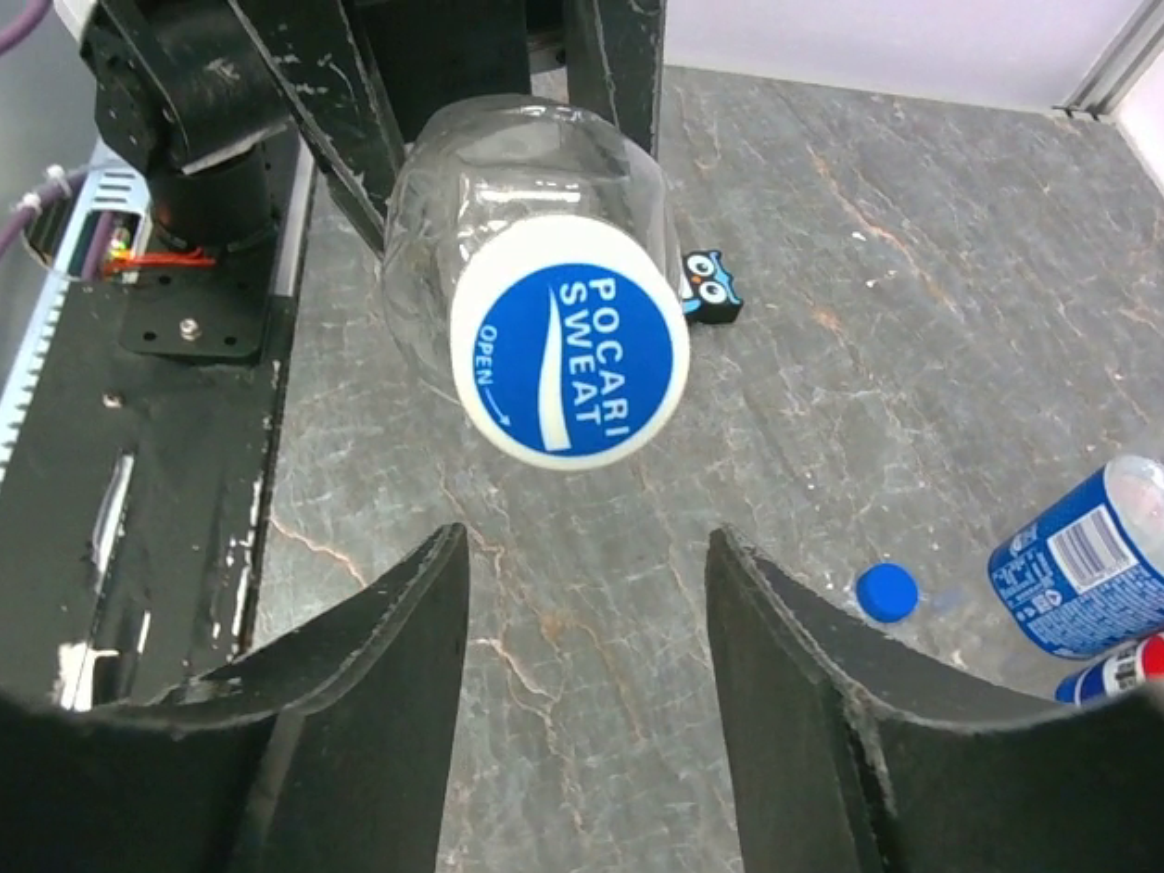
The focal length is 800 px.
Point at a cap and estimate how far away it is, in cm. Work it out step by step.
Pixel: (564, 314)
Edges: (569, 215), (569, 469)
Size in the image = 469 - 215 = 254 px
True size ≈ 3.1 cm
Depth = focal length · true size / size in the image = 800 · 3.1 / 254 = 9.8 cm
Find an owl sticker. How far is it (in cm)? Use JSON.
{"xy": [712, 304], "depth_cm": 49.5}
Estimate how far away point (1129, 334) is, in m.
0.587
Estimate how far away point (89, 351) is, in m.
0.413
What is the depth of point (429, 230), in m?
0.131
